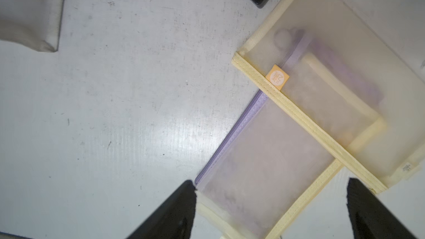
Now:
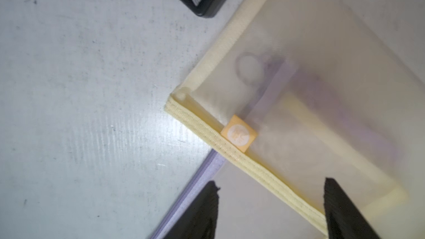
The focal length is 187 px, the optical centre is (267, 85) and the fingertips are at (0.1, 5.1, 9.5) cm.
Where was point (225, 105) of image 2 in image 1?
[267, 61]
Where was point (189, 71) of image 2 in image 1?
[245, 41]
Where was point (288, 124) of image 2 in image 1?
[307, 73]
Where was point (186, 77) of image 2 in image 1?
[244, 43]
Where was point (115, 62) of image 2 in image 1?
[195, 37]
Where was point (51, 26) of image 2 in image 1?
[157, 14]
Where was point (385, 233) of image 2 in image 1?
[376, 154]
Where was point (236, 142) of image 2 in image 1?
[275, 83]
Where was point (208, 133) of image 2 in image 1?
[257, 77]
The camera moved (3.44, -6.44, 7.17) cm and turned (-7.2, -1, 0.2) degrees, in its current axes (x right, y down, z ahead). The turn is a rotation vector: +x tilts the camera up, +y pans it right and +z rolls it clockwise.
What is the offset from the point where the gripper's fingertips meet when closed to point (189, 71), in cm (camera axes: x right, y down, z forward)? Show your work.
Match in image 1: (245, 41)
Lens distortion: small
With the camera's turn undone = (245, 41) rotated by (7.2, 1, -0.2) degrees = (247, 15)
Parallax in x = 247 - 189 = 58 px
Pixels from centre = 247 - 267 = -20 px
Depth = (focal length · move right - pixels from centre · move ahead) / parallax = (187 · 3.44 - (-20) · 7.17) / 58 = (643.28 - (-143.4)) / 58 = 786.68 / 58 = 13.6 cm
Right of the camera = (x - centre x) · depth / focal length = (189 - 267) · 13.6 / 187 = -5.7 cm
Down from the camera = (y - centre y) · depth / focal length = (71 - 85) · 13.6 / 187 = -1.0 cm
From the fingertips = (right, down, depth) - fingertips = (-5.7, -1.0, 13.6) - (0.1, 5.1, 9.5) = (-5.8, -6.1, 4.1) cm
Between the fingers? no
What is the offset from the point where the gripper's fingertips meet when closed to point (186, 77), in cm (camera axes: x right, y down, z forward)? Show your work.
Match in image 1: (244, 43)
Lens distortion: small
With the camera's turn undone = (244, 43) rotated by (7.2, 1, -0.2) degrees = (246, 18)
Parallax in x = 246 - 186 = 60 px
Pixels from centre = 246 - 267 = -21 px
Depth = (focal length · move right - pixels from centre · move ahead) / parallax = (187 · 3.44 - (-21) · 7.17) / 60 = (643.28 - (-150.57)) / 60 = 793.85 / 60 = 13.2 cm
Right of the camera = (x - centre x) · depth / focal length = (186 - 267) · 13.2 / 187 = -5.7 cm
Down from the camera = (y - centre y) · depth / focal length = (77 - 85) · 13.2 / 187 = -0.6 cm
From the fingertips = (right, down, depth) - fingertips = (-5.7, -0.6, 13.2) - (0.1, 5.1, 9.5) = (-5.8, -5.7, 3.7) cm
Between the fingers? no
